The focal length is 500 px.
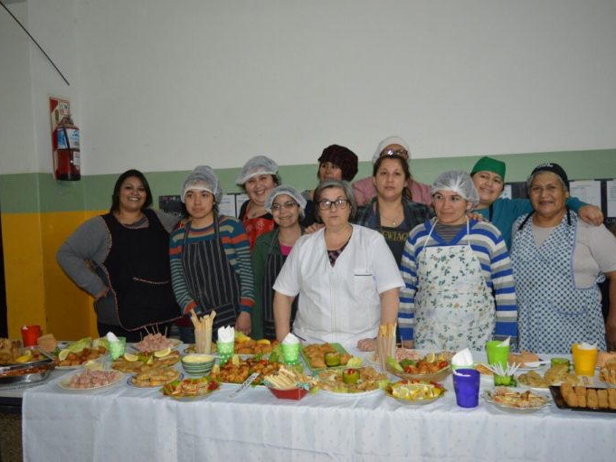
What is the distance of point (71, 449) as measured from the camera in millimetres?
2468

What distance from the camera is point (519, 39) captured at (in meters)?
4.77

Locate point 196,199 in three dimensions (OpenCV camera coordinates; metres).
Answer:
(-0.81, -0.23, 3.64)

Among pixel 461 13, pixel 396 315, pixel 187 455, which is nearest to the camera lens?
pixel 187 455

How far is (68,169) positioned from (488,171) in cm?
440

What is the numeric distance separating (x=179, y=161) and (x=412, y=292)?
355cm

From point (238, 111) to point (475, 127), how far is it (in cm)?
254

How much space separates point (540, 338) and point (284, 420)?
1.83 meters

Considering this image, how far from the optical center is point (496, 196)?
361 cm

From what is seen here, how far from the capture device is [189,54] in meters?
5.65

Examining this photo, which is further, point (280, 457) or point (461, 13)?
point (461, 13)

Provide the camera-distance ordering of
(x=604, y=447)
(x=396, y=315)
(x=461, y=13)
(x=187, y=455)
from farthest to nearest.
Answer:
(x=461, y=13) → (x=396, y=315) → (x=187, y=455) → (x=604, y=447)

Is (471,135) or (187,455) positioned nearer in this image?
(187,455)

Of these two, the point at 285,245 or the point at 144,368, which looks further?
the point at 285,245

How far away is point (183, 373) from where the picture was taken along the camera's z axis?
2720 millimetres

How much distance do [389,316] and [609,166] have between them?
10.2 ft

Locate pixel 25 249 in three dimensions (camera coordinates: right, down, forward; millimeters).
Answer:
(-2989, 201, 5353)

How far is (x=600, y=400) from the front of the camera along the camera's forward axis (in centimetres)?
203

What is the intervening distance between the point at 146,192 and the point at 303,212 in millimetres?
1297

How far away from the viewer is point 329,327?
9.90ft

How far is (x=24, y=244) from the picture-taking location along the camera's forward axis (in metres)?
5.35

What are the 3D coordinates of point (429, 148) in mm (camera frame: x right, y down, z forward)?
(1246, -846, 5072)

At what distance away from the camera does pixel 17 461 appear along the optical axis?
4017mm
